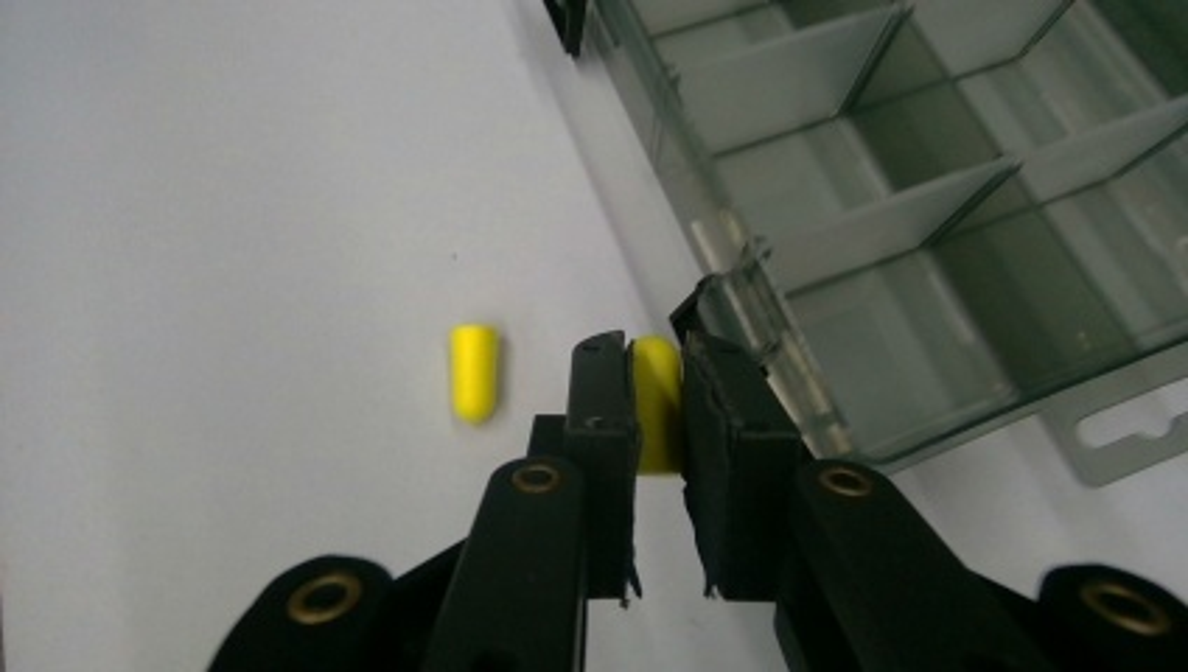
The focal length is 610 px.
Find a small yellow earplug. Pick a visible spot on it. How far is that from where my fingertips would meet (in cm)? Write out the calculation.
Where the fingertips would meet: pixel (641, 371), depth ≈ 11.2 cm
Small yellow earplug: pixel (472, 337), depth ≈ 15.6 cm
Forward = object depth − fingertip depth = 15.6 − 11.2 = 4.4 cm
Right of the fingertips ≈ -4.0 cm
Down from the fingertips ≈ -0.6 cm
Straight-line distance = √(forward² + right² + down²) = √(4.4² + (-4.0)² + (-0.6)²) = 6.0 cm
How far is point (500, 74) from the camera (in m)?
0.196
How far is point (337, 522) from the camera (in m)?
0.154
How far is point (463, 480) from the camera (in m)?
0.156
